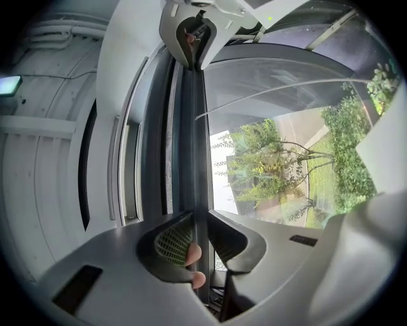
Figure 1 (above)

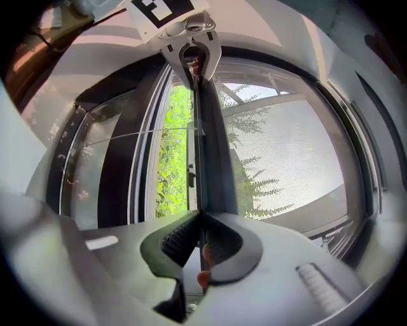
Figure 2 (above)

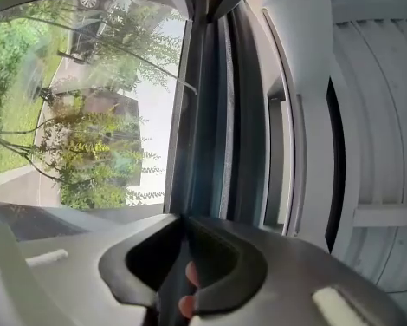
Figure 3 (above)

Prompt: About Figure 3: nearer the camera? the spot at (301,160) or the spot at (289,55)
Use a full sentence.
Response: For the spot at (301,160) versus the spot at (289,55), closer to the camera is the spot at (301,160).

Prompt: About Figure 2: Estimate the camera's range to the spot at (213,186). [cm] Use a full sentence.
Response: Relative to the camera, the spot at (213,186) sits at a depth of 10.6cm.

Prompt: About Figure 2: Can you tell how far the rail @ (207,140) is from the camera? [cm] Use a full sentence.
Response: The depth of the rail @ (207,140) is 11.9cm.

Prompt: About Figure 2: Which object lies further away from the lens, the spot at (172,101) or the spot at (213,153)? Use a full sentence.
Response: Comparing the spot at (213,153) and the spot at (172,101), the more distant object is the spot at (172,101).

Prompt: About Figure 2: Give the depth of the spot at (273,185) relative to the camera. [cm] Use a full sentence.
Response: The camera's distance to the spot at (273,185) comes out to 32.2cm.

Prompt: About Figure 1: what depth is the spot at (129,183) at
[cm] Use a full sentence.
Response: The camera is separated from the spot at (129,183) by 61.7cm.

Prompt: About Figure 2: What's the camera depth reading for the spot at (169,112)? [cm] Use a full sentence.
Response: From the lens, the spot at (169,112) is about 60.4cm away.

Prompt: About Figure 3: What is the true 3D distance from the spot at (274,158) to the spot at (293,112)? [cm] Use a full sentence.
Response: The spot at (293,112) lies at a distance from the spot at (274,158) of about 56.6cm.

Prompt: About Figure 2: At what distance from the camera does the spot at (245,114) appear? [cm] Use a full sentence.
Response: Seen from the camera, the spot at (245,114) lies at a depth of 47.9cm.

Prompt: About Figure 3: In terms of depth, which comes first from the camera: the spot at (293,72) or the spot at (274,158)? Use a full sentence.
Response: Between the spot at (293,72) and the spot at (274,158), the one more in the foreground is the spot at (293,72).

